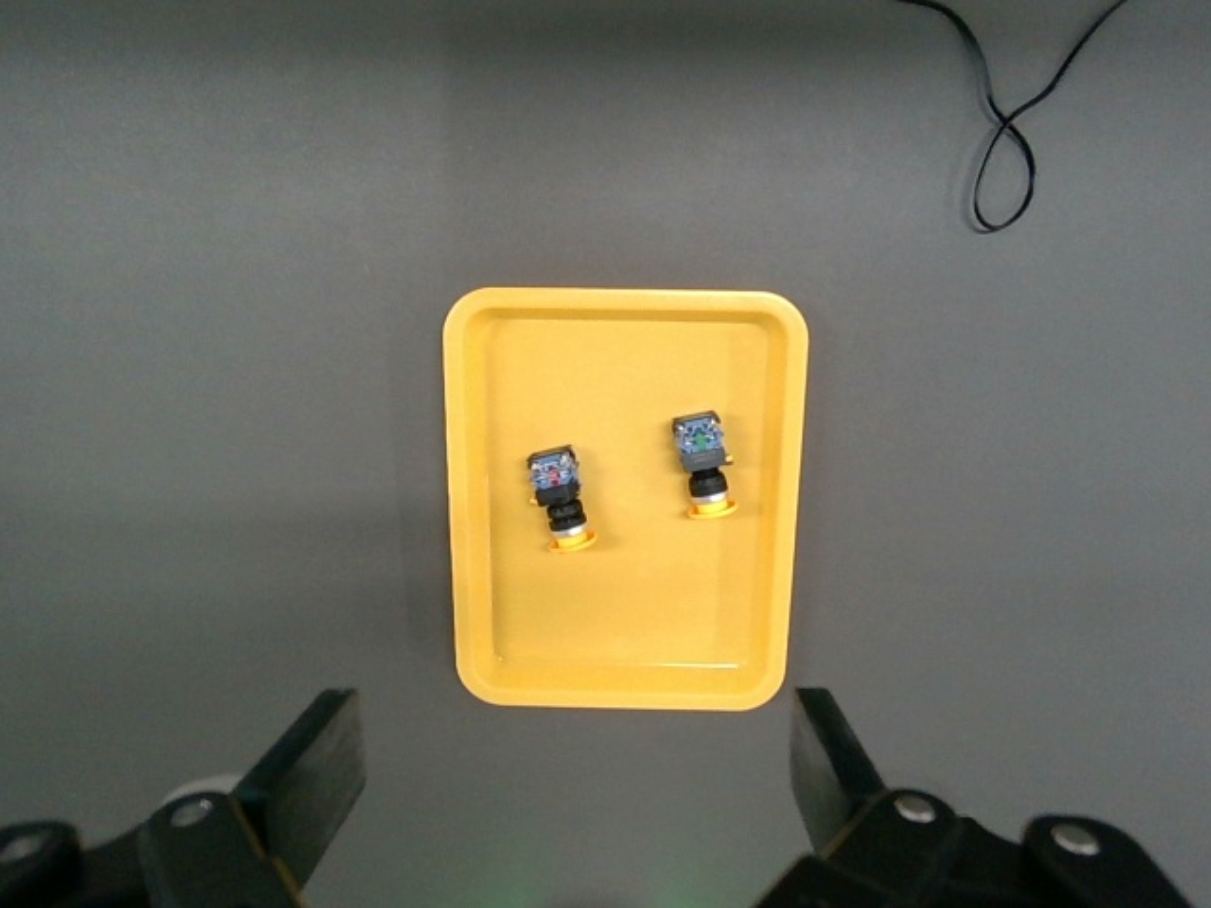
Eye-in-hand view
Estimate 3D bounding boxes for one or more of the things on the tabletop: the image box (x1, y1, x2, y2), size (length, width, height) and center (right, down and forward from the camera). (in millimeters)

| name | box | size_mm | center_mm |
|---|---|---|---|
| yellow plastic tray | [445, 288, 808, 709] | [332, 263, 28] | [13, 44, 573] |

